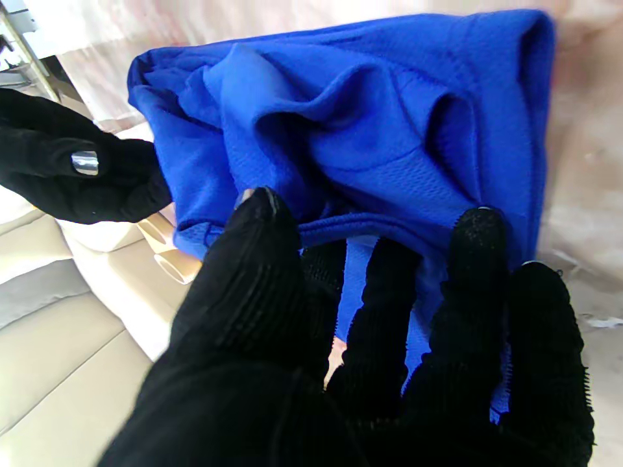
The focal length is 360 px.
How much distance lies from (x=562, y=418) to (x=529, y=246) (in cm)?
5.2

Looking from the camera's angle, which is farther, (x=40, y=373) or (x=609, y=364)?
(x=40, y=373)

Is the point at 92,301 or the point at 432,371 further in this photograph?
the point at 92,301

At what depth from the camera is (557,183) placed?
10.4cm

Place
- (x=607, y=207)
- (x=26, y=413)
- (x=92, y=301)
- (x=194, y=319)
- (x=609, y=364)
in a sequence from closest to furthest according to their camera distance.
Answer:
(x=194, y=319), (x=607, y=207), (x=609, y=364), (x=26, y=413), (x=92, y=301)

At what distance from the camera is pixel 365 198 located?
0.14 m

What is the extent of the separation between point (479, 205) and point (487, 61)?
44 millimetres

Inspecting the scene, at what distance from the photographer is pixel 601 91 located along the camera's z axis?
8.4cm

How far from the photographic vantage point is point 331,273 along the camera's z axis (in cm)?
12.9

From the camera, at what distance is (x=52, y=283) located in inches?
28.02

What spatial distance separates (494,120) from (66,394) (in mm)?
654

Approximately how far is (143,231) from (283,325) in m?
0.82

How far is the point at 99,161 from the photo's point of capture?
231 millimetres

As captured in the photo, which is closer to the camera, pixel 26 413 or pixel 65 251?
pixel 26 413

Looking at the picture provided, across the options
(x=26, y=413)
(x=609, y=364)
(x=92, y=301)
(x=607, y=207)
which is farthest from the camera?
(x=92, y=301)

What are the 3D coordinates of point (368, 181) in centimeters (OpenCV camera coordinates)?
(2.1, -1.9, 12.7)

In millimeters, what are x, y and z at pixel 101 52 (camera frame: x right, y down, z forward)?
(-236, -204, 412)

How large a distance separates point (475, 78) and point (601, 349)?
0.11m

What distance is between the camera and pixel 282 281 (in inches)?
2.78

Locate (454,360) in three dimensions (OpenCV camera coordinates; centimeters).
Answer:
(4.1, 3.7, 9.9)

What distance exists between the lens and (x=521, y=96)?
3.64 inches

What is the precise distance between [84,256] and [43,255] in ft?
0.35

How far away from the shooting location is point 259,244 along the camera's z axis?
0.240 feet
